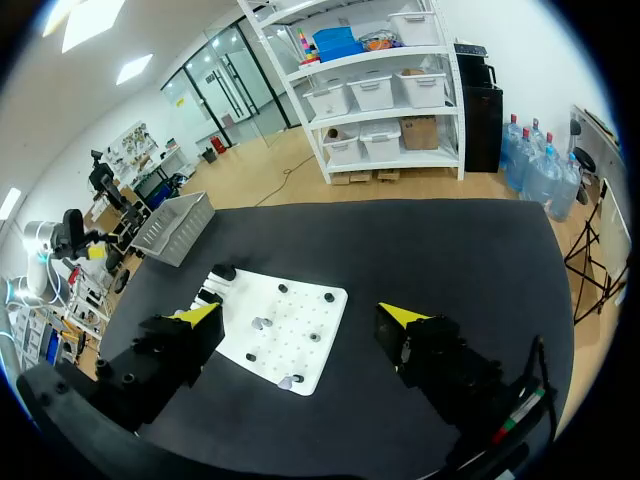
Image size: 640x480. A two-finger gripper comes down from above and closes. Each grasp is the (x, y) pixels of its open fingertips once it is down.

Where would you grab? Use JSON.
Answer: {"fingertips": [[260, 315], [269, 338]]}

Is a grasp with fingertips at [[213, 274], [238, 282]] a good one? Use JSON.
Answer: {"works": true}

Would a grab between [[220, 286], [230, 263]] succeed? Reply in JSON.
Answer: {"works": true}

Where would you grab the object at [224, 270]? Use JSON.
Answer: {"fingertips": [[219, 290], [233, 260]]}

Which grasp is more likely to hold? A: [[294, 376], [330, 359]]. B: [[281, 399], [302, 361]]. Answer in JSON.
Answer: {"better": "B", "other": "finger_hits_object"}

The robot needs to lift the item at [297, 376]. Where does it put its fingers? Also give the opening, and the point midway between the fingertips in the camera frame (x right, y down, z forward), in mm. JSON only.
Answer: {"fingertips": [[281, 375], [307, 387]], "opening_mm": 39, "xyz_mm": [-17, 185, 216]}

